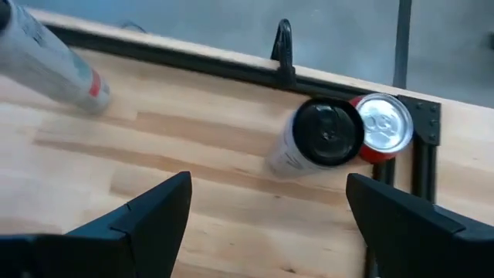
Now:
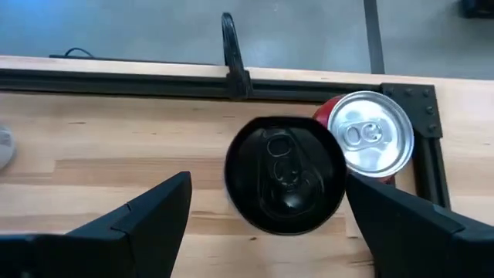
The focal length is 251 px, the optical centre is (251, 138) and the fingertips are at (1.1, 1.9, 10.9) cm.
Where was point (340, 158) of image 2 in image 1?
[362, 132]
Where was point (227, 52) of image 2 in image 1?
[280, 50]
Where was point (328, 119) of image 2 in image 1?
[356, 108]
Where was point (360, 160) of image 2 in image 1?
[372, 139]
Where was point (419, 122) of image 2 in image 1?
[422, 130]
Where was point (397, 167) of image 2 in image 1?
[397, 148]
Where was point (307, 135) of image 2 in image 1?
[344, 111]
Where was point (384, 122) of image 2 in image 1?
[393, 117]
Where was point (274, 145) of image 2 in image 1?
[324, 115]
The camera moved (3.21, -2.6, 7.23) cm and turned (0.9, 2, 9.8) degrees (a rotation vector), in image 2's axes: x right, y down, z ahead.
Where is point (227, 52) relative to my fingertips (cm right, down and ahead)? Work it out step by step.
Match in image 1: (280, 50)
Lens distortion: small
Corrected for the turn = (280, 50) rotated by (-0.9, -2, -9.8) degrees = (256, 52)
Disparity in x = 256 - 227 = 29 px
Pixels from centre = 256 - 251 = 5 px
Depth = (focal length × move right - pixels from centre × move ahead) / disparity = (251 × 3.21 - 5 × 7.23) / 29 = (805.71 - 36.15) / 29 = 769.56 / 29 = 26.5 cm
Right of the camera = (x - centre x) × depth / focal length = (227 - 251) × 26.5 / 251 = -2.5 cm
Down from the camera = (y - centre y) × depth / focal length = (52 - 138) × 26.5 / 251 = -9.1 cm
From the fingertips = (right, down, depth) - fingertips = (-2.5, -9.1, 26.5) - (1.1, 1.9, 10.9) = (-3.6, -11.0, 15.6) cm
Is that point where the fingertips would close? no
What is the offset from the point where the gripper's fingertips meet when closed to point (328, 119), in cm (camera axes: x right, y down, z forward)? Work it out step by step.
Match in image 1: (356, 108)
Lens distortion: small
Corrected for the turn = (356, 108) rotated by (-0.9, -2, -9.8) degrees = (340, 96)
Disparity in y = 96 - 119 = -23 px
Pixels from centre = 96 - 138 = -42 px
Depth = (focal length × move down - pixels from centre × move ahead) / disparity = (251 × (-2.6) - (-42) × 7.23) / (-23) = (-652.6 - (-303.66)) / (-23) = -348.94 / (-23) = 15.2 cm
Right of the camera = (x - centre x) × depth / focal length = (328 - 251) × 15.2 / 251 = 4.7 cm
Down from the camera = (y - centre y) × depth / focal length = (119 - 138) × 15.2 / 251 = -1.2 cm
From the fingertips = (right, down, depth) - fingertips = (4.7, -1.2, 15.2) - (1.1, 1.9, 10.9) = (3.6, -3.1, 4.3) cm
Is that point where the fingertips would close? no
